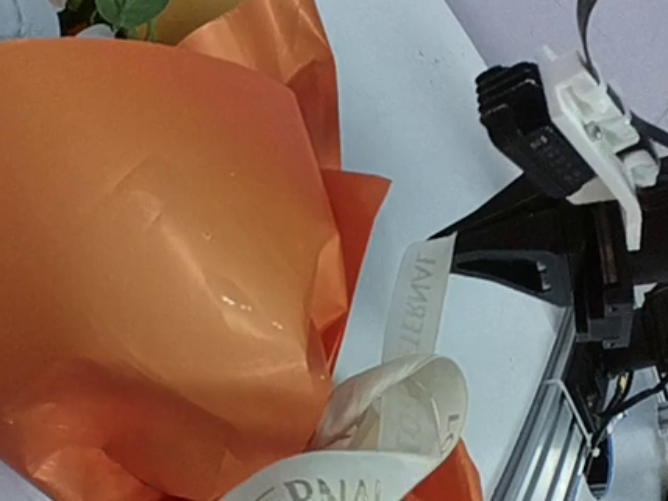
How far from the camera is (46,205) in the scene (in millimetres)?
97

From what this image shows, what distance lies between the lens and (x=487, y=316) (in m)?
0.400

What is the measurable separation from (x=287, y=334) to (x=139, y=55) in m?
0.078

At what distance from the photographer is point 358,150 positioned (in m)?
0.350

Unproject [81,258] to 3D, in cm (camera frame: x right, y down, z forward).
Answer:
(-5.2, 0.1, 10.1)

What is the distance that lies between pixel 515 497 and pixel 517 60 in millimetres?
489

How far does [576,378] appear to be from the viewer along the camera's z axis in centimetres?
45.4

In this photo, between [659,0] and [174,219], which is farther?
[659,0]

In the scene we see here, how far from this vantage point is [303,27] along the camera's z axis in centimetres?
23.0

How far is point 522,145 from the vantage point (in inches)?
6.85

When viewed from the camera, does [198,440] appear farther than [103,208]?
Yes

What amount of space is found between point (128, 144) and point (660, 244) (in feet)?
0.713

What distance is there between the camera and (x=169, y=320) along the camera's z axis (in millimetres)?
113

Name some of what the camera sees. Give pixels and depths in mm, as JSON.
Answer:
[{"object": "paper", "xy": [85, 231], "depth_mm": 102}]

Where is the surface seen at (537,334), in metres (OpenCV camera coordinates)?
(0.187, 0.074, 0.457)

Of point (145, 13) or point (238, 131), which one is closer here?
point (238, 131)

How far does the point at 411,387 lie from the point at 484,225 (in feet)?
0.342

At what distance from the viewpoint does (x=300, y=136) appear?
0.535ft
